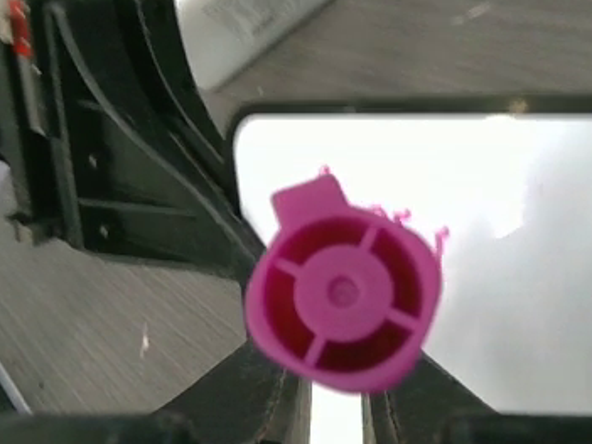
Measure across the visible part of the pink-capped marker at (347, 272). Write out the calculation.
True size ≈ 1.8 cm
Edges: (312, 379), (368, 211)
Size in the image = √((368 - 312)² + (379 - 211)²) = 177 px
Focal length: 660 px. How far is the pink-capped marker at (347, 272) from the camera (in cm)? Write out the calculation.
Distance from the camera = focal length · true size / size in the image = 660 · 1.8 / 177 = 6.7 cm
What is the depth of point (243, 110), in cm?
23.8
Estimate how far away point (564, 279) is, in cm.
17.0
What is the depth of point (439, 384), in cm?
9.2
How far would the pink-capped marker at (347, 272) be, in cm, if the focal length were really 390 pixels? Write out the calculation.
Distance from the camera = focal length · true size / size in the image = 390 · 1.8 / 177 = 4.0 cm
